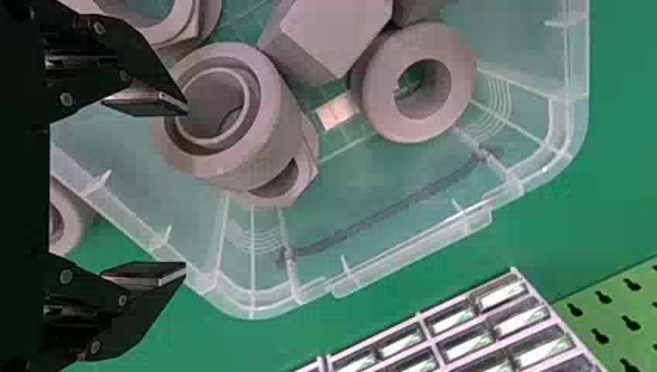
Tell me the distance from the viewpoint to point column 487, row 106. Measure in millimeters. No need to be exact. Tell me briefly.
282 mm.
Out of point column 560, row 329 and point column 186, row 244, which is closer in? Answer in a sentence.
The closer one is point column 186, row 244.
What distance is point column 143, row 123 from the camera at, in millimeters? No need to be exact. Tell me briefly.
Somewhere near 232 mm.
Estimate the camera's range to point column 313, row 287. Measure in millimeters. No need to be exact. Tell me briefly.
Looks like 250 mm.
